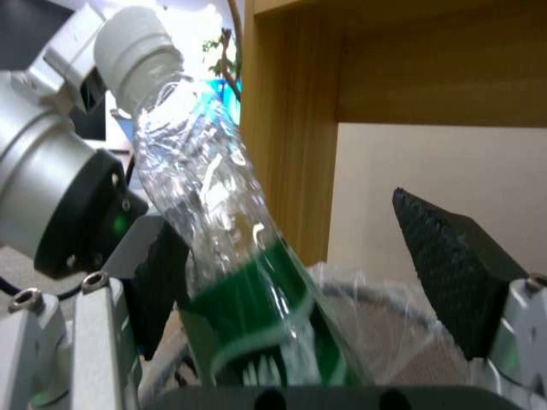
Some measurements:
**Question:** How far into the scene is the point at (269, 143), counting from the camera?
**Answer:** 56.1 cm.

**Question:** how far is the point at (439, 117) from the point at (326, 112) in real life
**Answer:** 26.0 cm.

**Question:** What distance separates the point at (439, 117) from the camera?
**Answer:** 61.1 cm.

**Question:** How far is the point at (479, 118) from me, looking through this camera?
**Answer:** 56.3 cm.

